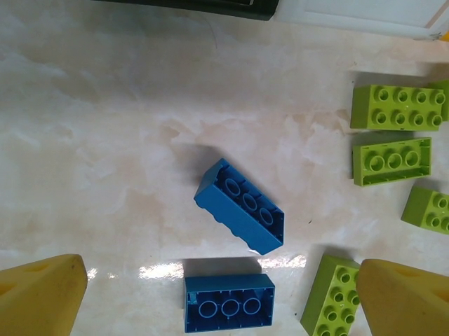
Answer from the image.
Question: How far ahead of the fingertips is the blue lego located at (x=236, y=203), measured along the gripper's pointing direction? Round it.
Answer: about 7 cm

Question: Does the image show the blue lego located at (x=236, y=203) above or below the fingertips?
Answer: above

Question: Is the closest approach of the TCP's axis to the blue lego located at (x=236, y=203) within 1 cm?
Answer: no

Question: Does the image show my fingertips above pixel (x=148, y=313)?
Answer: yes

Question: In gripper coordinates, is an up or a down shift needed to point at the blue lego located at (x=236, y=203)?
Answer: down

